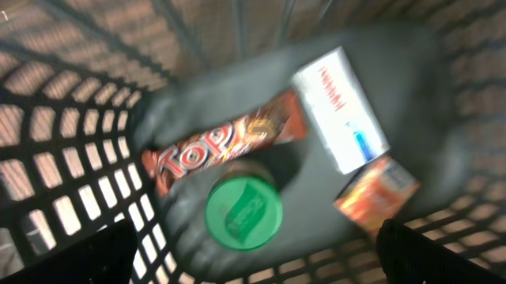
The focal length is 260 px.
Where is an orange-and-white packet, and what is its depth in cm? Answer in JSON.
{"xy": [385, 186], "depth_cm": 27.7}
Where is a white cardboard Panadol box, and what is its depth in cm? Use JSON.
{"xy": [330, 91], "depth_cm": 26.5}
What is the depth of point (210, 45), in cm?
19.1
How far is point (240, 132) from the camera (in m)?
0.266
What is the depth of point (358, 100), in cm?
26.7
